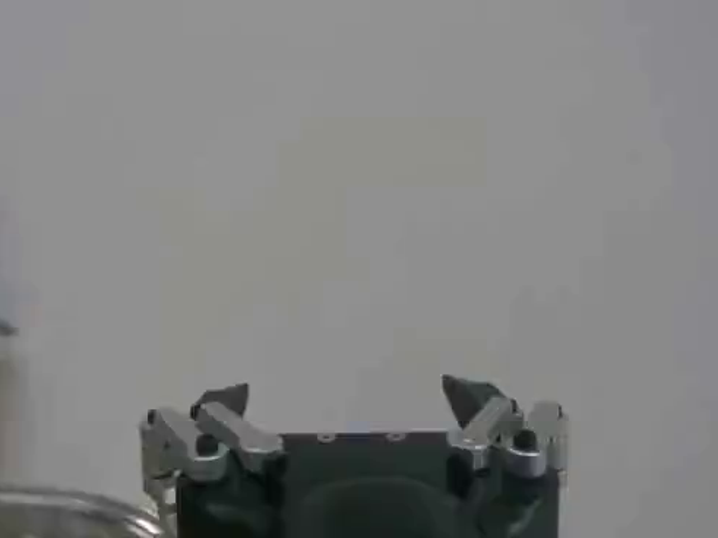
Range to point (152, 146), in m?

0.724 m

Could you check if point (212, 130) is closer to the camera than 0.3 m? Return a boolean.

false

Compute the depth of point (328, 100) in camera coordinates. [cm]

60.6 cm

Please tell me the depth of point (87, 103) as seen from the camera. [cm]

81.7 cm

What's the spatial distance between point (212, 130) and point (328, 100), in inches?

7.4 in

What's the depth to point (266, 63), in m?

0.665 m

